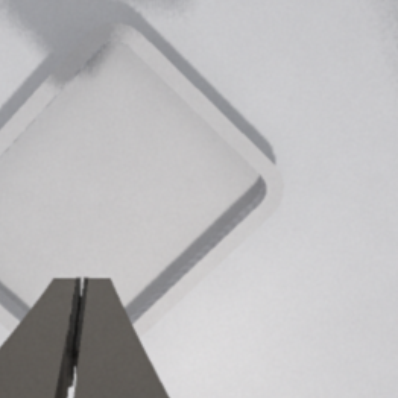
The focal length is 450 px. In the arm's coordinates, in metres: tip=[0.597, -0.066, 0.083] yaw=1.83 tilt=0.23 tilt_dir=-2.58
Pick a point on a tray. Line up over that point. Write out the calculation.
Tray: pixel (102, 187)
Where the gripper would land: (109, 203)
Gap right in the picture ≈ -0.003 m
Gap up in the picture ≈ 0.008 m
Picture right, in the arm's axes = (cos(yaw), sin(yaw)) = (cos(1.83), sin(1.83)) = (-0.256, 0.967)
Picture up, in the arm's axes = (-sin(yaw), cos(yaw)) = (-0.967, -0.256)
Move = gap right × picture right + gap up × picture up = -0.003 × (-0.256, 0.967) + 0.008 × (-0.967, -0.256) = (-0.007, -0.005) m
Goal = tip + move = (0.597, -0.066) + (-0.007, -0.005) = (0.590, -0.071) m
Length of the move = √((-0.007)² + (-0.005)²) = 0.009 m
Already lined up (within 0.02 m)? 0.009 < 0.02, so yes
